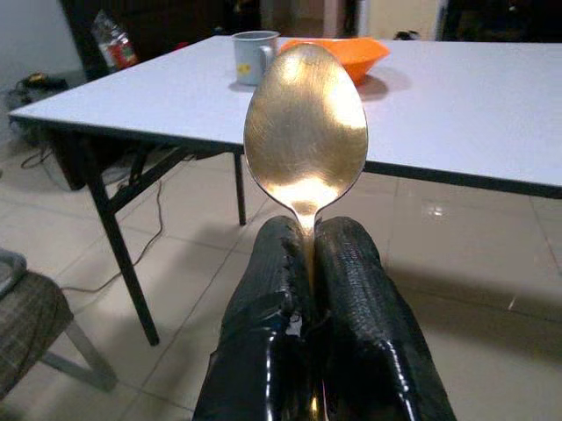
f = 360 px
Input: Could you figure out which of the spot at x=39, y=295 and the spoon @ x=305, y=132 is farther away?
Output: the spot at x=39, y=295
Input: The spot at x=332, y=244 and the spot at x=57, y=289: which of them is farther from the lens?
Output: the spot at x=57, y=289
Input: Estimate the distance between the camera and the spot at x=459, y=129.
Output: 42.7 centimeters
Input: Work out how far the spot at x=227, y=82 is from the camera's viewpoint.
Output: 63.9 centimeters
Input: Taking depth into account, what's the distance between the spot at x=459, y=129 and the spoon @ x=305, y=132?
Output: 38.2 centimeters
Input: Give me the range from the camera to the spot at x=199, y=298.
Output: 105.2 centimeters
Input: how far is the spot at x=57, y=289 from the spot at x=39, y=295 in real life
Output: 6.6 centimeters
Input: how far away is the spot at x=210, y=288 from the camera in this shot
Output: 107.8 centimeters
